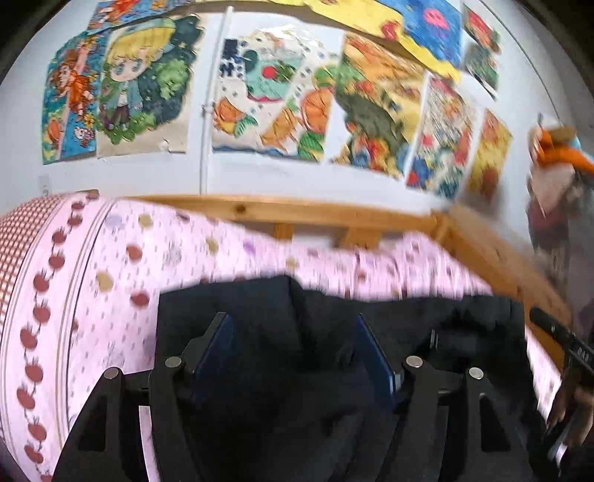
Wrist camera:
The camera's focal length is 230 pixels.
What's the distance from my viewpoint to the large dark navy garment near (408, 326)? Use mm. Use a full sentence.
The large dark navy garment near (408, 326) is at a depth of 218 millimetres.
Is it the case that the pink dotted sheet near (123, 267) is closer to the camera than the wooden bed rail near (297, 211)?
Yes
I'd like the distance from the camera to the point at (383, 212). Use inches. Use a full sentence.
Relative to the camera, the point at (383, 212) sits at a depth of 22.3 inches.
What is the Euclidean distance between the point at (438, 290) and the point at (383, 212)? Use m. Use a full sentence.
A straight line from the point at (438, 290) to the point at (383, 212) would be 0.293 metres long.
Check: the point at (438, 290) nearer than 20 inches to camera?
Yes
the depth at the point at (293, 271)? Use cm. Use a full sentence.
The point at (293, 271) sits 29.4 centimetres from the camera.
